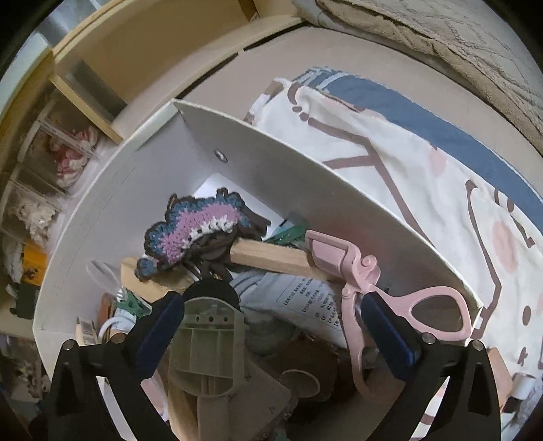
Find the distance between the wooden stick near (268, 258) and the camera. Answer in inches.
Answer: approx. 6 in
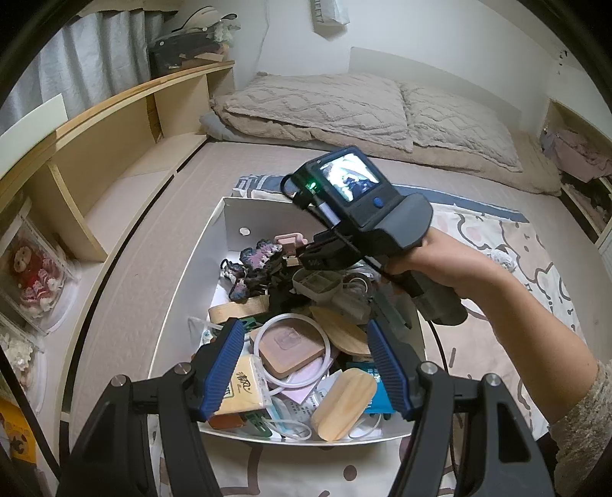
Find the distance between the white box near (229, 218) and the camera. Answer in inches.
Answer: approx. 14 in
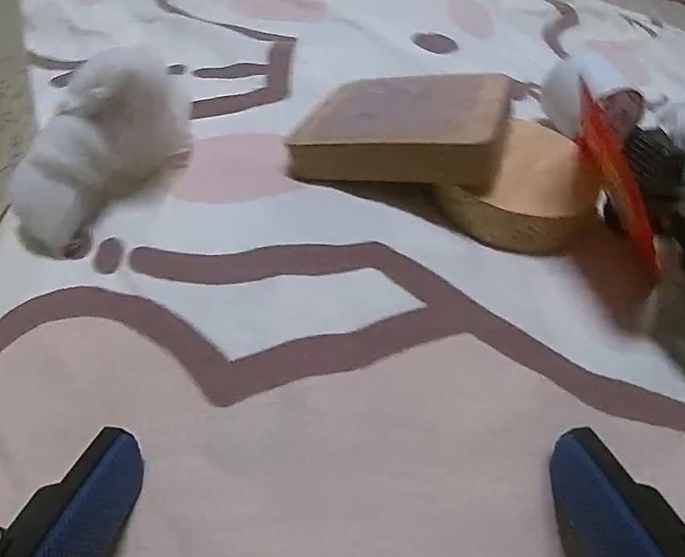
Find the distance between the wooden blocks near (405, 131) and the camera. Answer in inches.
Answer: approx. 6 in
